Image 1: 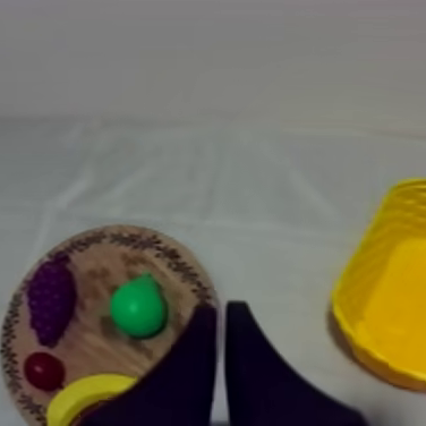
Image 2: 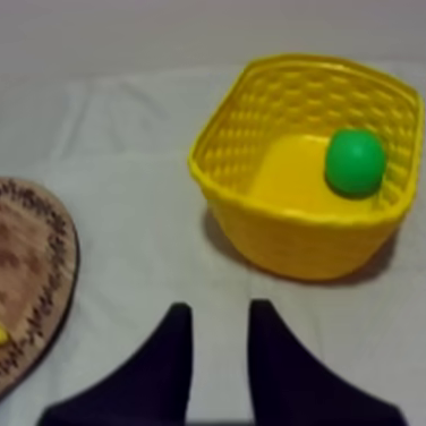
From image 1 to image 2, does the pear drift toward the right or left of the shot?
Right
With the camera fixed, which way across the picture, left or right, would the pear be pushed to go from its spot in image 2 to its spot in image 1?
Left
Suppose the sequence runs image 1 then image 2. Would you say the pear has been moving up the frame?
Yes
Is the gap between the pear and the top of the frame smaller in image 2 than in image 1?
Yes
